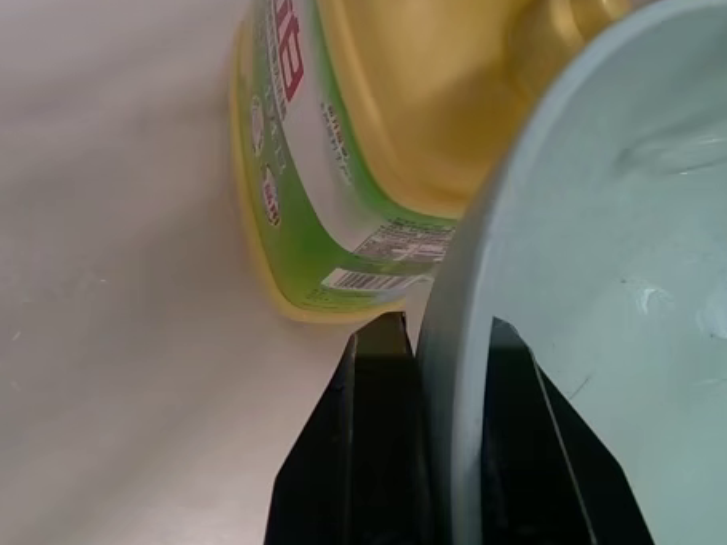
Relative to the point at (381,437), the point at (363,16) is further back by 3.0 inches.
For the point at (561,354) versus the point at (427,429), the deeper object is the point at (561,354).
The nearer to the camera, of the bowl located at (678,326) and the point at (510,222), is the point at (510,222).
